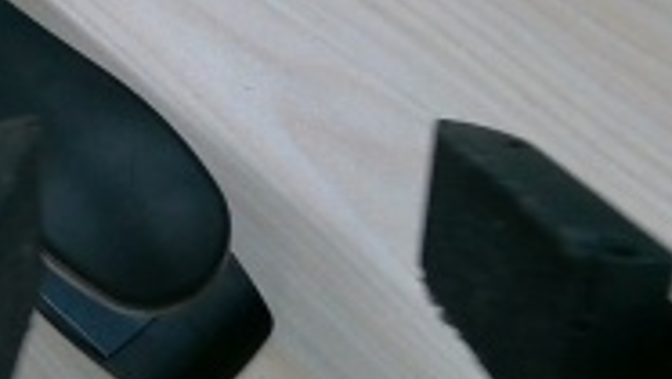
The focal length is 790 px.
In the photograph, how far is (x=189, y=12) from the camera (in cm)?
25.7

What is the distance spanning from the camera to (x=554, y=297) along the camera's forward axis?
8.1 cm

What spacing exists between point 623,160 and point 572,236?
19.2 cm

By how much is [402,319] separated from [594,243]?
0.158 meters

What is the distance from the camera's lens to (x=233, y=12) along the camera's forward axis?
0.849ft

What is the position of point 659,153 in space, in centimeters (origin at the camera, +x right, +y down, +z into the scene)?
(9.5, -1.2, 26.3)

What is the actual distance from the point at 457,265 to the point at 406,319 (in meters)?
0.138

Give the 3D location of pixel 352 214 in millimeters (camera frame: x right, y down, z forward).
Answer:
(4, 7, 241)

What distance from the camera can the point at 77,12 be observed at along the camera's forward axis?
0.251 metres

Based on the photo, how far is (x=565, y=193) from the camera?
0.290 ft

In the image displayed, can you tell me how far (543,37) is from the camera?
0.891 feet

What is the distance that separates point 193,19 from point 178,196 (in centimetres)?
9.3

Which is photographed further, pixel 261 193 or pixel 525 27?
pixel 525 27

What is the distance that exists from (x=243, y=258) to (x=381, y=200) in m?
0.045

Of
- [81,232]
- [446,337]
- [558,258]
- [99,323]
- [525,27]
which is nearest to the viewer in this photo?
[558,258]

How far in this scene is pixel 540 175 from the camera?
9.2cm

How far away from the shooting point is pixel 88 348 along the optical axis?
0.680 ft

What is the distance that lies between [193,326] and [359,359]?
0.047 metres

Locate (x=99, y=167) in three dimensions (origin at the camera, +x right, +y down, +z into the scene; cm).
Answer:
(-5.6, -0.5, 18.0)

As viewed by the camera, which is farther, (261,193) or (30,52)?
(261,193)

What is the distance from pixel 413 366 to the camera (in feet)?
0.753

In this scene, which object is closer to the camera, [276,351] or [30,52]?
[30,52]

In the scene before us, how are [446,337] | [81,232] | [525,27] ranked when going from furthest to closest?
[525,27]
[446,337]
[81,232]
